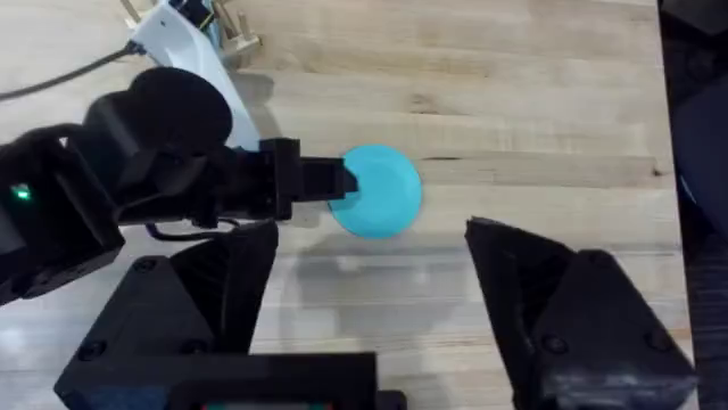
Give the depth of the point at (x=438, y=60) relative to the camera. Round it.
About 55 cm from the camera.
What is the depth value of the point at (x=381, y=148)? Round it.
The point at (x=381, y=148) sits about 51 cm away.
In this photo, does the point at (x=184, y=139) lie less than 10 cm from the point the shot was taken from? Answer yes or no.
No
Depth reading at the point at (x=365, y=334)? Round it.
That's 49 cm.
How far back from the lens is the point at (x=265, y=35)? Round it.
It's roughly 51 cm from the lens.
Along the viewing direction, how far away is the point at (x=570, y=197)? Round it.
The point at (x=570, y=197) sits about 55 cm away.
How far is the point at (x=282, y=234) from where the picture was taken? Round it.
Around 48 cm.
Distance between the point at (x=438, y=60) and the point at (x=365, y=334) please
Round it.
The distance is about 36 cm.
